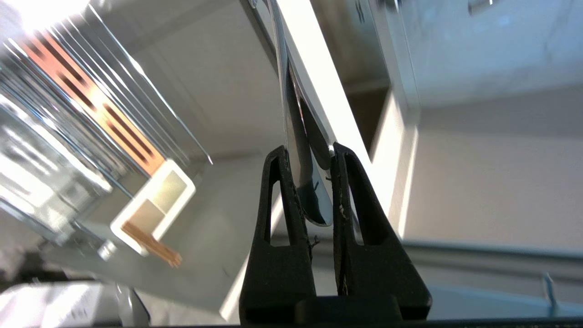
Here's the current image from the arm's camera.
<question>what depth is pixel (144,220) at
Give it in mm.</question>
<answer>509 millimeters</answer>
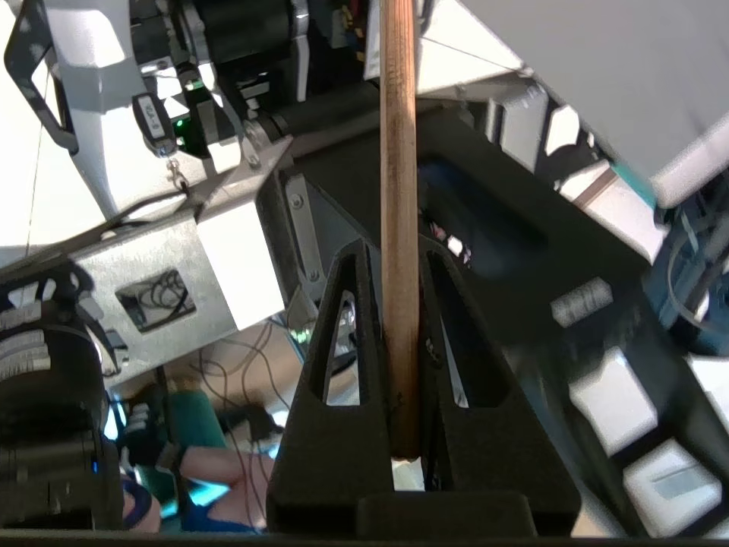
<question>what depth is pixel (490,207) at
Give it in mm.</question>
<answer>363 millimeters</answer>
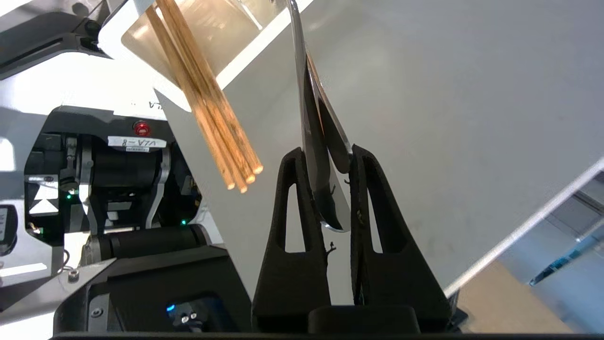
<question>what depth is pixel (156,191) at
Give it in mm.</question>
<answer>714 millimeters</answer>
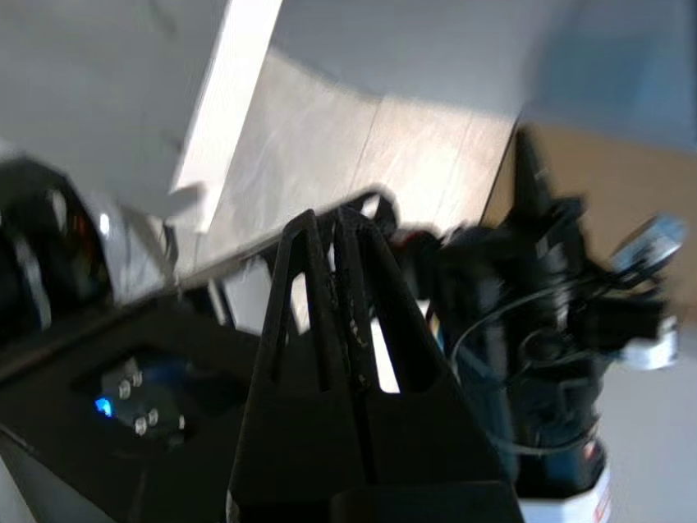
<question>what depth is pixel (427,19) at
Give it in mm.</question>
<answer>722 millimeters</answer>
